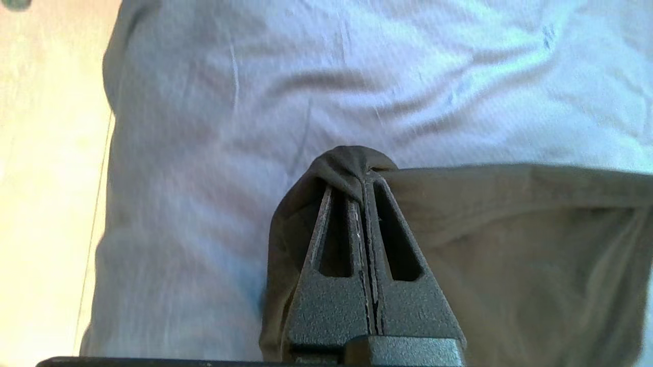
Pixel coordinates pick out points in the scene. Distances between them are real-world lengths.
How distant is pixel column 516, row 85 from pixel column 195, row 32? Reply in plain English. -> Just about 28.7cm.
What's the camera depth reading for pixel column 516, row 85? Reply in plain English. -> About 31.8cm.
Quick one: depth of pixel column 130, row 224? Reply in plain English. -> Roughly 19.9cm.
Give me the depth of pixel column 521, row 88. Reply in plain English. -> It's 32.1cm away.
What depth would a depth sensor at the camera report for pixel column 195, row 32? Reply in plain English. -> Maybe 21.3cm.
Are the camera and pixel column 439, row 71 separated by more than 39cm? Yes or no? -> no
